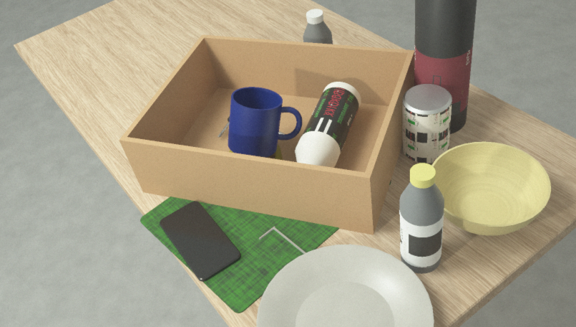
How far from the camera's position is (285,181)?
83.8 centimetres

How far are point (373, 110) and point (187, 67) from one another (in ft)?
1.127

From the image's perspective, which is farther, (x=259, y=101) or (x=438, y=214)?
(x=259, y=101)

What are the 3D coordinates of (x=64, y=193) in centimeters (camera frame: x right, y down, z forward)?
(-77.4, 10.5, 201.8)

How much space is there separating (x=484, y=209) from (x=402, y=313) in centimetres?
21.6

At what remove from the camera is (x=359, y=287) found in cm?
79.1

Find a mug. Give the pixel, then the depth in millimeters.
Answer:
[257,123], 908 millimeters

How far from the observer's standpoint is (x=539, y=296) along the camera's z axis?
58.40 inches

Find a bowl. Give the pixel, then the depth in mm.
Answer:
(491, 187), 880 mm

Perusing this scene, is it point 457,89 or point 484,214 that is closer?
point 484,214

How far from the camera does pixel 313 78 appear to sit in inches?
42.15

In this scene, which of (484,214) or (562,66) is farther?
(562,66)

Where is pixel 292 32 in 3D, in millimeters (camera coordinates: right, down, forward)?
(9, -288, 1287)

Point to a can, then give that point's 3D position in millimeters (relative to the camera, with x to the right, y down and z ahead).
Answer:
(426, 122), at (208, -62, 879)

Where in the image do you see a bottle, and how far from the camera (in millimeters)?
[328, 125], 938 millimeters

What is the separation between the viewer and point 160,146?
0.883 metres

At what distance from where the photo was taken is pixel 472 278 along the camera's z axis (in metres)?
0.780

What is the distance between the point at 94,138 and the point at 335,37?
53.7cm

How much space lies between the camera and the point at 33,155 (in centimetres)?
219.5

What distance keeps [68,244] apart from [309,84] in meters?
1.133

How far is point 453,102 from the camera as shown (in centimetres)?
93.9
